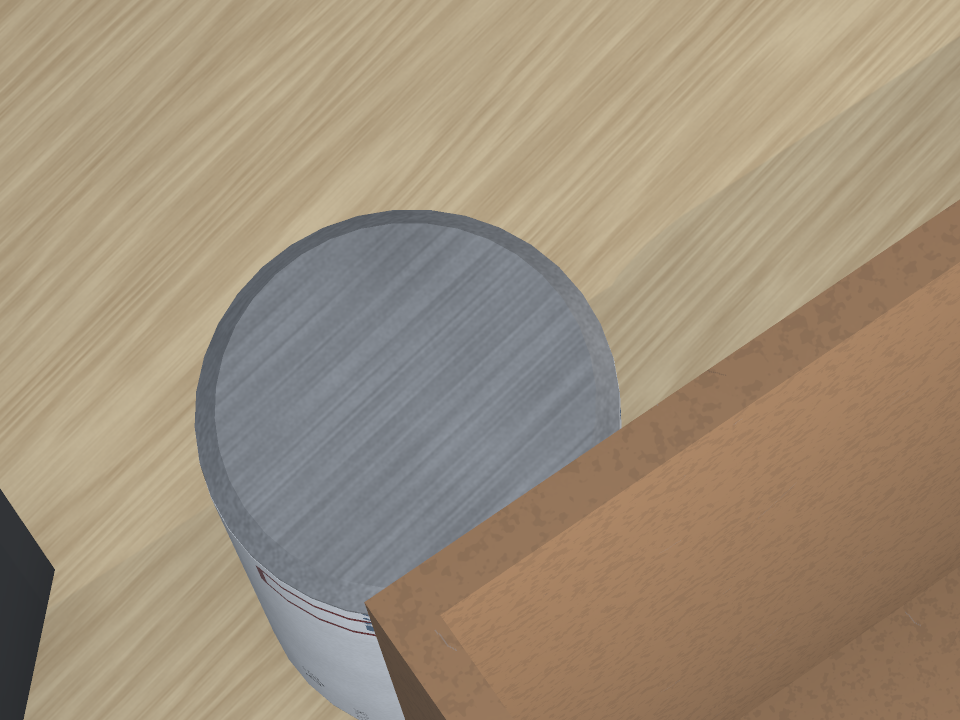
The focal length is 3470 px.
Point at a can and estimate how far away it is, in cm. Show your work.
Pixel: (388, 418)
Edges: (256, 593), (519, 239)
Size in pixels = √((519 - 256)² + (593 - 239)²) = 441 px
True size ≈ 8.3 cm
Depth = focal length · true size / size in pixels = 3470 · 8.3 / 441 = 65.3 cm
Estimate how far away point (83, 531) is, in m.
0.708
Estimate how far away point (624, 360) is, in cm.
71.3
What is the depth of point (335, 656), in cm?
63.4
